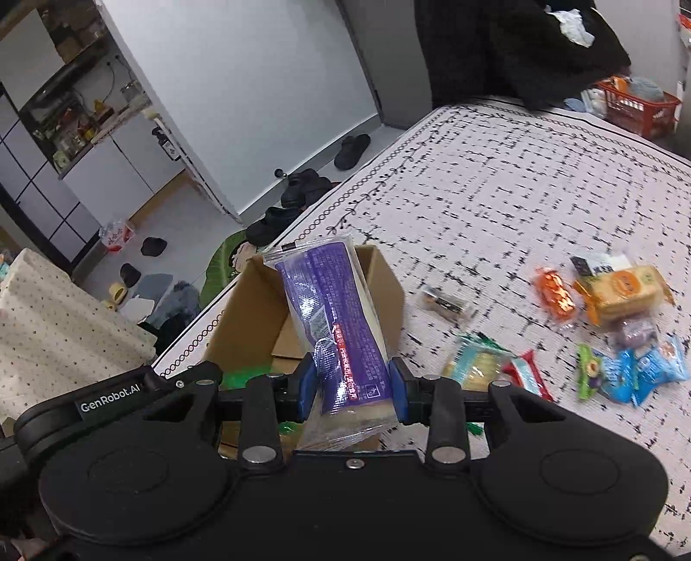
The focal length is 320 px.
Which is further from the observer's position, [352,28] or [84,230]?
[84,230]

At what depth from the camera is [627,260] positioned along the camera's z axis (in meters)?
0.24

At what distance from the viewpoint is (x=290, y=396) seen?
9.3 cm

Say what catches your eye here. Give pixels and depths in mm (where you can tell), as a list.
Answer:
- orange packet [557, 296]: 254 mm
- yellow cracker pack [622, 289]: 197 mm
- long purple-and-cream packet [333, 311]: 146 mm
- red basket [635, 104]

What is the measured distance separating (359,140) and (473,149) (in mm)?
1082

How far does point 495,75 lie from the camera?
0.45 m

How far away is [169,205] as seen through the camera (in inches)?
74.23

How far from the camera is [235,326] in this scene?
30.6 cm

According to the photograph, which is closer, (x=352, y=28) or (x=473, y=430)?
(x=473, y=430)

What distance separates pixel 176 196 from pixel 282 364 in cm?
208.6

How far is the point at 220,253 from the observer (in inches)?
51.01

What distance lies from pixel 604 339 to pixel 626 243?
0.425 feet

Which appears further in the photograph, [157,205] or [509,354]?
[157,205]

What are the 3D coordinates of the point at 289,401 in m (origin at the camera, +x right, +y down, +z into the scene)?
(-0.020, 0.035, 0.091)

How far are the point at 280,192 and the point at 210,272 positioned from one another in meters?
0.46

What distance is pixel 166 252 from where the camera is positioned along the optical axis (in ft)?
4.93

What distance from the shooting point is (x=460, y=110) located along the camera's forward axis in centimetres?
51.5

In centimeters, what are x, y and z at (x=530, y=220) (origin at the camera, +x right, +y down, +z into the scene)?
(20.6, -7.5, 33.4)
